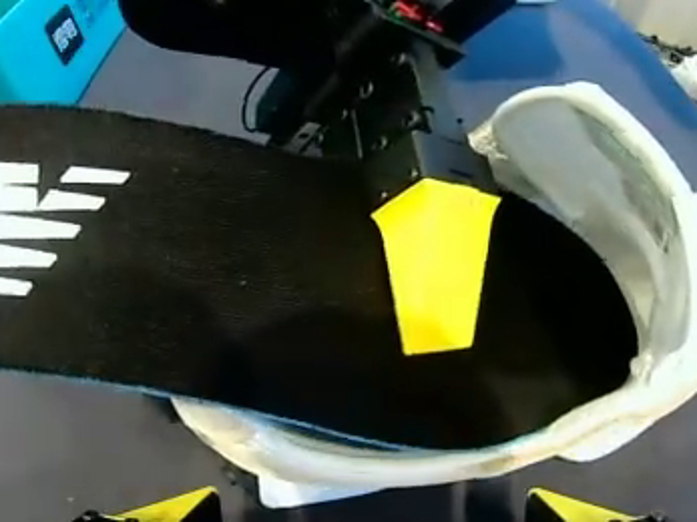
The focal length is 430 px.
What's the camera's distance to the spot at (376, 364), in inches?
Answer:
3.5 inches.
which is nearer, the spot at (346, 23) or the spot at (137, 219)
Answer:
The spot at (137, 219).
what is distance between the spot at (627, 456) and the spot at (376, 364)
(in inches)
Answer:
6.9 inches.
